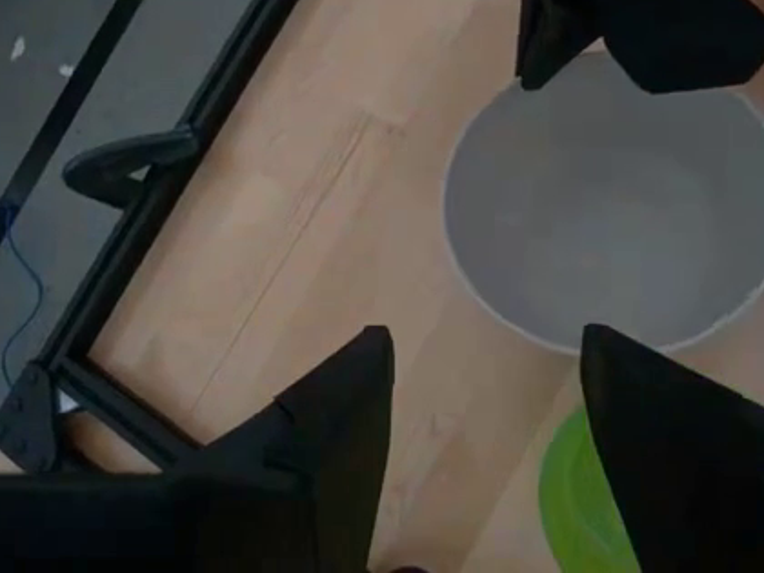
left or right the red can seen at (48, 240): no red can visible
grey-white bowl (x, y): (619, 219)
